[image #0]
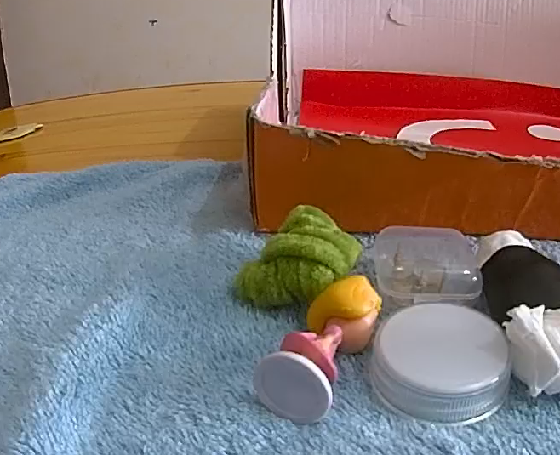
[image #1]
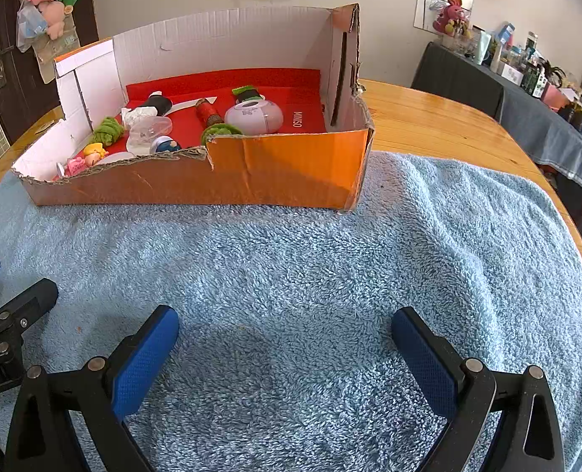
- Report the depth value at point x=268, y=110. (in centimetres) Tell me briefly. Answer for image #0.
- Maybe 21.6cm.
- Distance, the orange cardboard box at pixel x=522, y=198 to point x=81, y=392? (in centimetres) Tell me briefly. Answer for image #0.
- 16.3cm
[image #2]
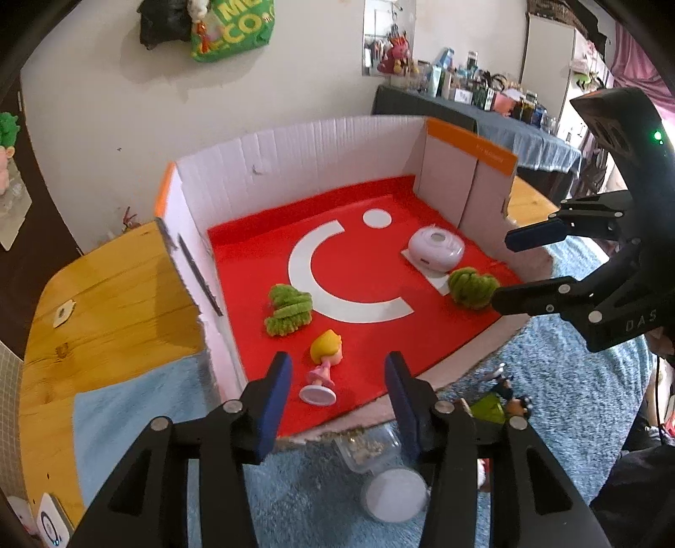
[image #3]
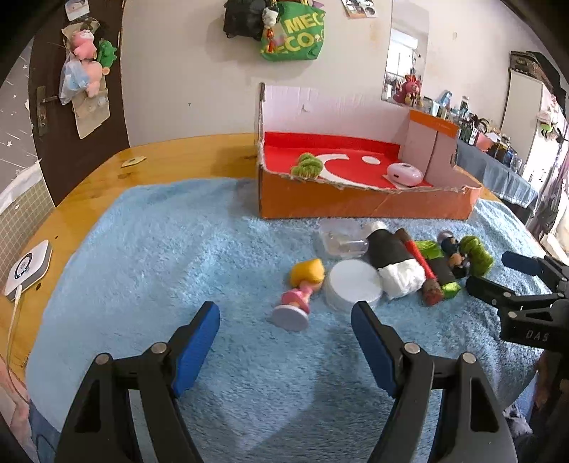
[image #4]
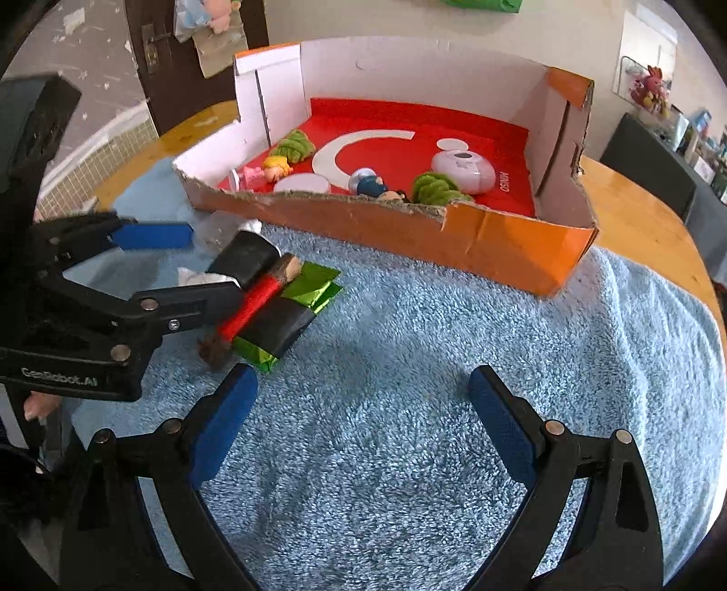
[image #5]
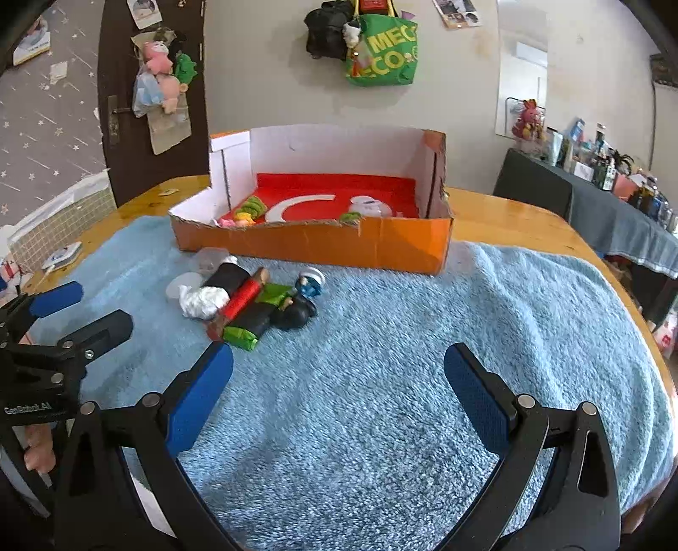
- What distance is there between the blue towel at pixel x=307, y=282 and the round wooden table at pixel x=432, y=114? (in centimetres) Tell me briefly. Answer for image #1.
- Close to 29.8cm.
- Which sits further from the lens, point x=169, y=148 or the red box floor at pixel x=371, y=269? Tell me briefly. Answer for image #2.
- It's point x=169, y=148.
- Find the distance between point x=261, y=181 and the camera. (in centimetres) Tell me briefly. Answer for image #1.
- Roughly 12.4cm.
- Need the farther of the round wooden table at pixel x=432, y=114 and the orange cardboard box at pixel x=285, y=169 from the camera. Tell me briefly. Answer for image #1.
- That would be the round wooden table.
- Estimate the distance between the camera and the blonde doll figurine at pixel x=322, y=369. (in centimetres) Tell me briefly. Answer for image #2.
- Depth: 14.7cm.
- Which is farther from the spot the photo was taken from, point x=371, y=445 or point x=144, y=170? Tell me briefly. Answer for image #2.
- Point x=144, y=170.
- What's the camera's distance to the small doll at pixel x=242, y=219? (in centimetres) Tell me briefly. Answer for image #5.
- 26.1cm, roughly.
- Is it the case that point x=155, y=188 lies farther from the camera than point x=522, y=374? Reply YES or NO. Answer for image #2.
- YES
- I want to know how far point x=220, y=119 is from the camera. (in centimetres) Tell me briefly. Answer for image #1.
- The depth is 19.5cm.
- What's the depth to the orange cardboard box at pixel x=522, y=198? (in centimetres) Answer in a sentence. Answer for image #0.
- The camera is 18.0cm from the orange cardboard box at pixel x=522, y=198.
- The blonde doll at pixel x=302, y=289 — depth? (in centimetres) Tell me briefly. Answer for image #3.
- Its depth is about 12.4cm.
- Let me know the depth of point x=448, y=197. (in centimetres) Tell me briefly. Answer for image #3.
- Point x=448, y=197 sits about 17.2cm away.
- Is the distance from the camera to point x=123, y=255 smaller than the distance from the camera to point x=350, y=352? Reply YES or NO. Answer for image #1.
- NO
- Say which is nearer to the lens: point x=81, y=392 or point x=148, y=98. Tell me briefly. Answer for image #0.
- It's point x=81, y=392.
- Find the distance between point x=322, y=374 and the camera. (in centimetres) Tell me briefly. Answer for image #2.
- The depth is 14.2cm.
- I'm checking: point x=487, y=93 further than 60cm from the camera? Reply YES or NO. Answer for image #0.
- NO
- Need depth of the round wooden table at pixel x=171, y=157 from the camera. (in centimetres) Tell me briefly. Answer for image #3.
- I'd estimate 32.4cm.
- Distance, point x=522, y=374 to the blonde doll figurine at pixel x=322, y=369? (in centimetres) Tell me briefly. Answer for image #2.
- 16.0cm or so.
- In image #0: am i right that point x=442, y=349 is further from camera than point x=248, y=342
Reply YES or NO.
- NO
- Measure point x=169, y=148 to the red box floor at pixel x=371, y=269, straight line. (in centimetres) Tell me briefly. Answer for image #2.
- Just about 119.6cm.
